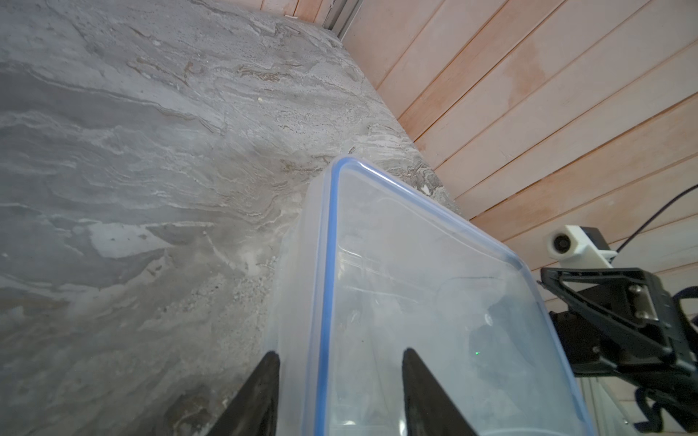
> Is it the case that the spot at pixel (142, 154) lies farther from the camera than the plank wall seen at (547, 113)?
No.
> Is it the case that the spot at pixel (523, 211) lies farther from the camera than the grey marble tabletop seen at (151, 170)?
Yes.
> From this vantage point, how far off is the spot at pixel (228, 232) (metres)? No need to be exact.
Approximately 0.17 metres.
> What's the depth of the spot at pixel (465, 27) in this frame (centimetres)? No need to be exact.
Approximately 39 centimetres.
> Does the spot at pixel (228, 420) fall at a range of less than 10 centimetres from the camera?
Yes.
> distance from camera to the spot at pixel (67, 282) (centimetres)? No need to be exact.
Approximately 12 centimetres.
